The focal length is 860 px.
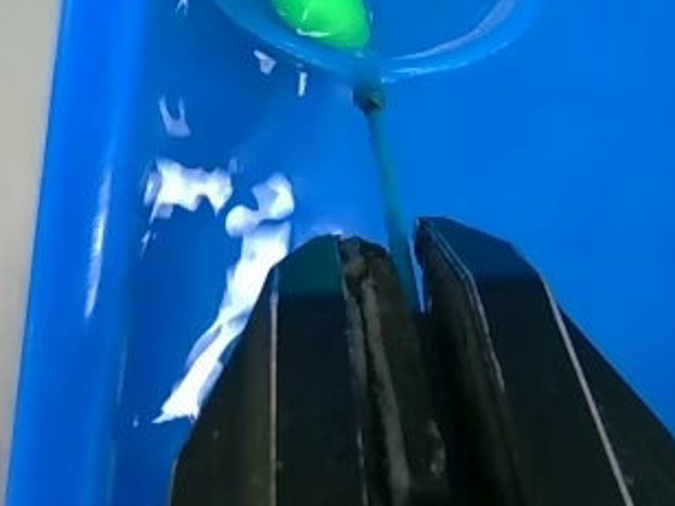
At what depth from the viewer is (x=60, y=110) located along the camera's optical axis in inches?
4.09

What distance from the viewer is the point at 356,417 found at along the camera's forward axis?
62 mm

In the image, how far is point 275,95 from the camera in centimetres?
16.2

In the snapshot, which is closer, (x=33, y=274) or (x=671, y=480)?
(x=671, y=480)

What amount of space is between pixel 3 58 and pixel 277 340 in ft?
0.393

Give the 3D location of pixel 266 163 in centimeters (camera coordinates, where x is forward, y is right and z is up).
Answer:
(16.1, -1.4, 1.7)

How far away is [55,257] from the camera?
0.105 m

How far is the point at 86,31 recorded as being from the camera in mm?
104

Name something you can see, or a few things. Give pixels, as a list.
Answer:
- net hoop (474, 31)

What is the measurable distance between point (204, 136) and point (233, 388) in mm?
104

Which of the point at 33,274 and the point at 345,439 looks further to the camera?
the point at 33,274

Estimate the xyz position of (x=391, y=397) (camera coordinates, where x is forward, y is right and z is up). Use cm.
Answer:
(6.6, 0.4, -1.1)

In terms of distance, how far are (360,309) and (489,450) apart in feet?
0.060

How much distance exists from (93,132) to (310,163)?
5.9cm

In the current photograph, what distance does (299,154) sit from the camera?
0.527 ft

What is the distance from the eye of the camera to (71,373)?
0.110m

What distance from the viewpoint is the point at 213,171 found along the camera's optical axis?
0.162 metres
